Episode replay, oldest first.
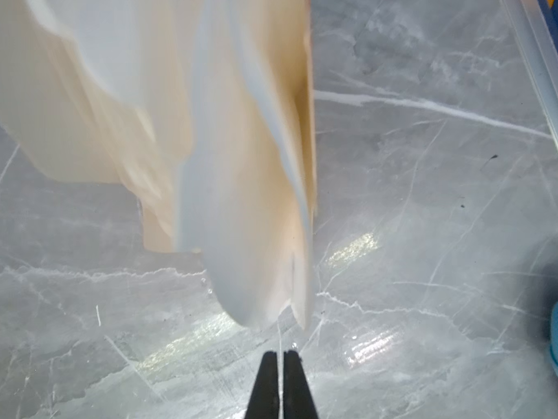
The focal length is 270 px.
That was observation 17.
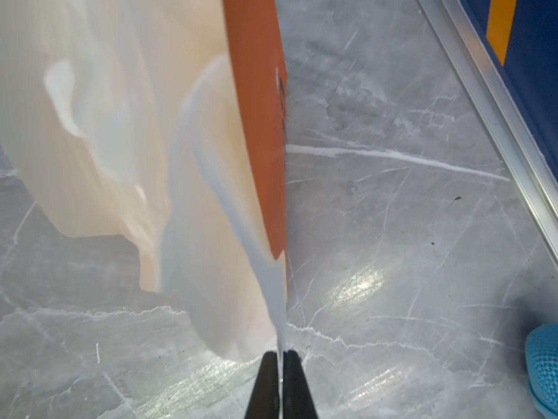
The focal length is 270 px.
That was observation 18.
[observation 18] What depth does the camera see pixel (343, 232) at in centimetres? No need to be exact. 17 centimetres
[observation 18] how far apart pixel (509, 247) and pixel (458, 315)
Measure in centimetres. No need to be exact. 5 centimetres
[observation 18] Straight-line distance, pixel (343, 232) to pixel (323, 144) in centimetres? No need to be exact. 5 centimetres
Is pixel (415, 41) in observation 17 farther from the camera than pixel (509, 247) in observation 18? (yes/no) no
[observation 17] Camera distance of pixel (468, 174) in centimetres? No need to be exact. 15 centimetres
